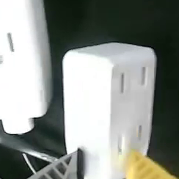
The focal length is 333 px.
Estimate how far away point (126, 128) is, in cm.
11.1
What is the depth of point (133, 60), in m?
0.100
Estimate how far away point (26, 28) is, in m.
0.098
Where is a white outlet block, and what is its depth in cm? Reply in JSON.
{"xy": [108, 103], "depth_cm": 10.0}
